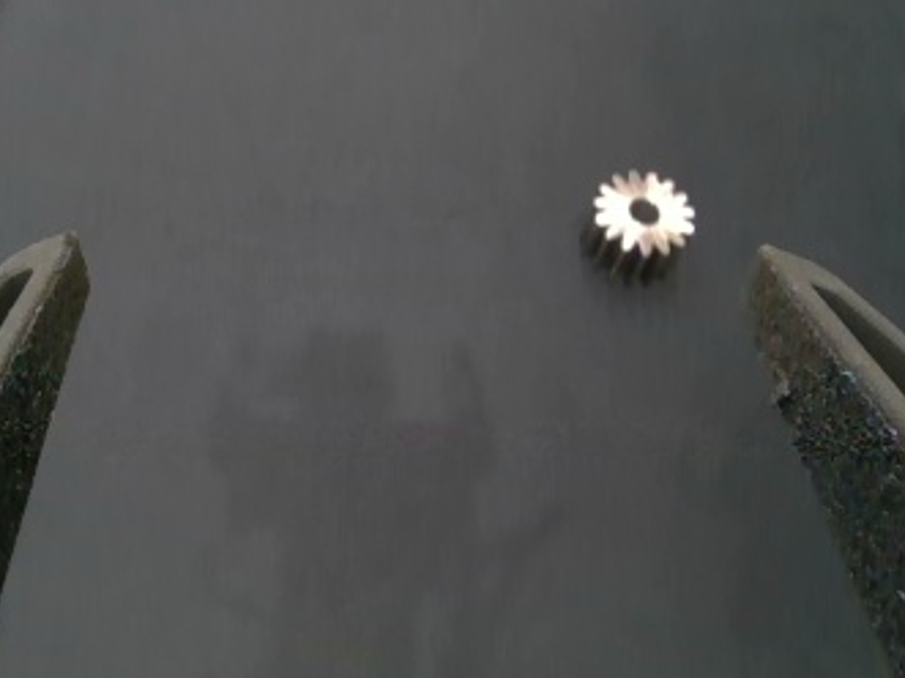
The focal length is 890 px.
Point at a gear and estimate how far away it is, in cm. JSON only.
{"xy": [643, 225], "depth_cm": 43.7}
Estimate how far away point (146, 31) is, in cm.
54.2
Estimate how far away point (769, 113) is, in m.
0.518
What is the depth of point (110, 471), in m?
0.407
